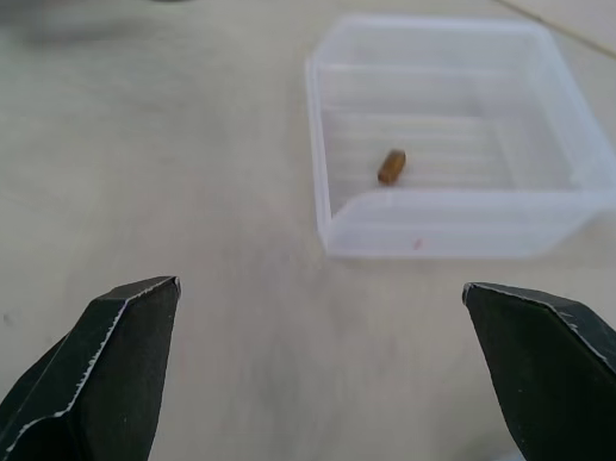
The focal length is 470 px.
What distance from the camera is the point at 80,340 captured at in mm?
65

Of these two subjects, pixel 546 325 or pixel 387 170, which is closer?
pixel 546 325

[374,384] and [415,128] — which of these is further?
[415,128]

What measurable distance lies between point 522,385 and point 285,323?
120 millimetres

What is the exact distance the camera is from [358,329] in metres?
0.20

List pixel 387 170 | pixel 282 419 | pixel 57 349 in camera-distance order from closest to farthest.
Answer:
pixel 57 349 < pixel 282 419 < pixel 387 170

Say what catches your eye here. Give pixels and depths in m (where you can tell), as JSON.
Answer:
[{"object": "box", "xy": [589, 167]}, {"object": "pellet", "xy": [390, 167], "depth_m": 0.238}]

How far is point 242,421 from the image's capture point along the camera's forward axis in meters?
0.17

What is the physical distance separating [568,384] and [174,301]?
0.08 meters

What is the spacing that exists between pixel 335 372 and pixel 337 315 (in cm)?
2.5

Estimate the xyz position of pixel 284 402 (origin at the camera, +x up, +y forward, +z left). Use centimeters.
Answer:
(-6.4, 17.4, 0.9)

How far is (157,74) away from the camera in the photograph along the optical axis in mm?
270

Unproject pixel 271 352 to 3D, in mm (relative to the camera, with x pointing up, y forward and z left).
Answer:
(-48, 185, 15)

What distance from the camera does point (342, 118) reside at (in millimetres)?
262

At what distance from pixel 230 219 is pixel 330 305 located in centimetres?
6.2

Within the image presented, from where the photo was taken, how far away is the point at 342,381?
0.594 ft

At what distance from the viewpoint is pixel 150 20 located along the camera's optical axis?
29.8 cm

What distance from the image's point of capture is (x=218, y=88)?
10.54 inches
